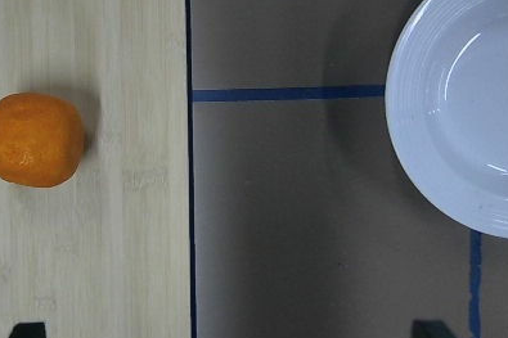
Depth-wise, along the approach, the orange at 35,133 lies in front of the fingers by 27 centimetres.
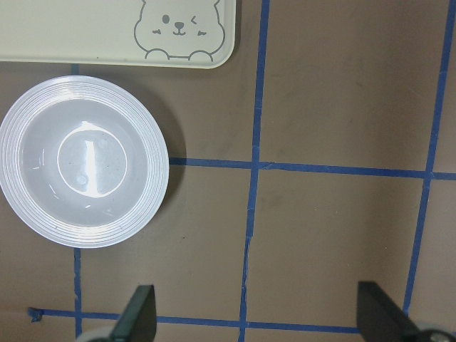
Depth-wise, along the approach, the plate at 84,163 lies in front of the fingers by 29 centimetres.
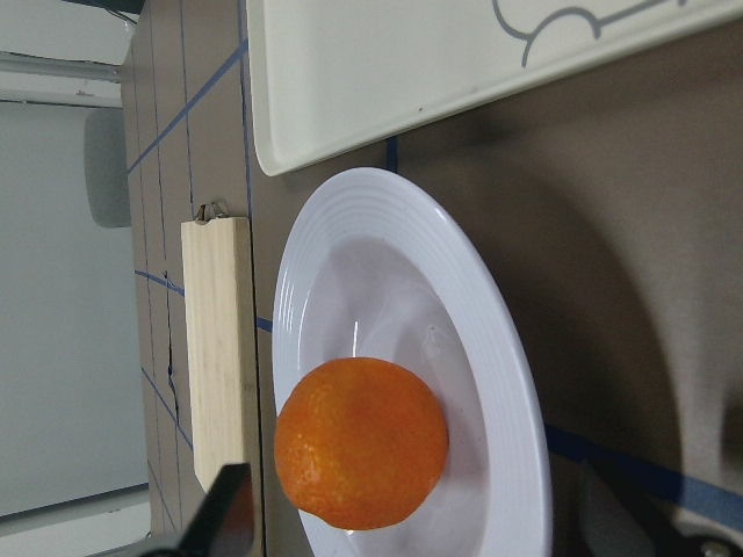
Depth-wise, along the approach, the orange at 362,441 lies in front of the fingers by 4 centimetres.
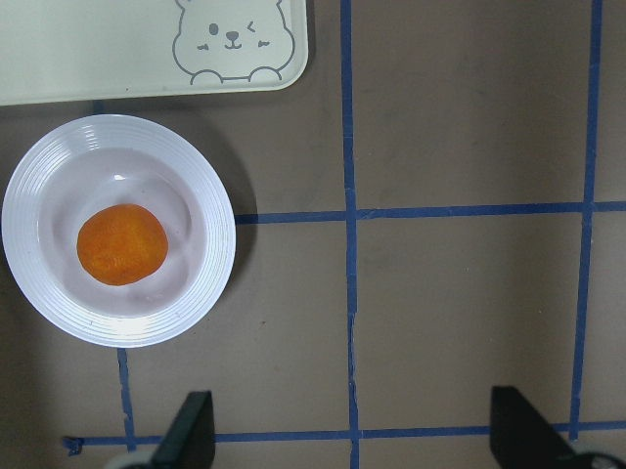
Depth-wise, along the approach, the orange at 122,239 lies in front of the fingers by 24 centimetres.
